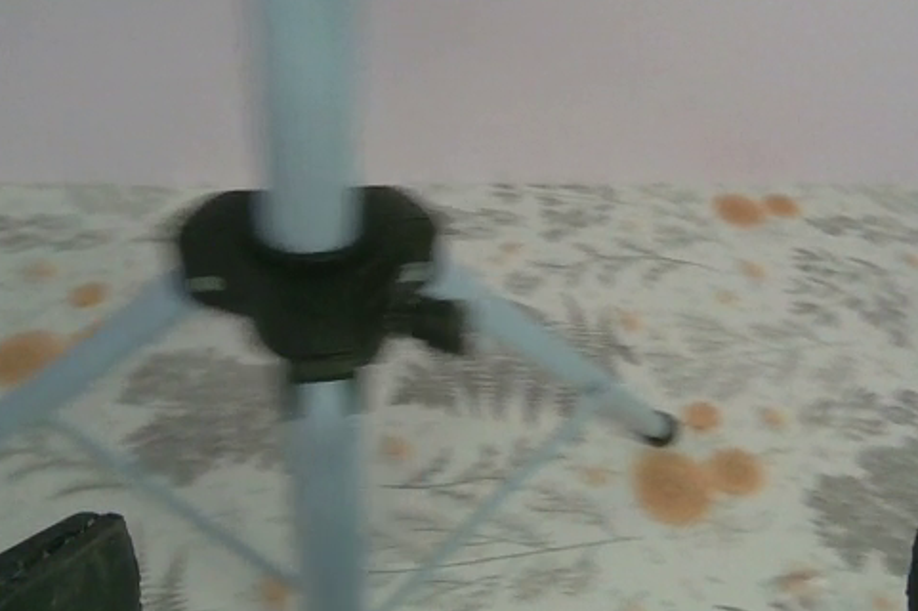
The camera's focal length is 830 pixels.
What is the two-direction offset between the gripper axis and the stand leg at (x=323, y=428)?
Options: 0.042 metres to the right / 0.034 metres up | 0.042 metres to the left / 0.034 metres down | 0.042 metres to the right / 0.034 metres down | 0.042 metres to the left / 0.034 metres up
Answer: 0.042 metres to the left / 0.034 metres down
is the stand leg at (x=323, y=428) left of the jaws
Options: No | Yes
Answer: Yes
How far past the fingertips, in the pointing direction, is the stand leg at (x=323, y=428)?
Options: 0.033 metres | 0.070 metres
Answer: 0.070 metres
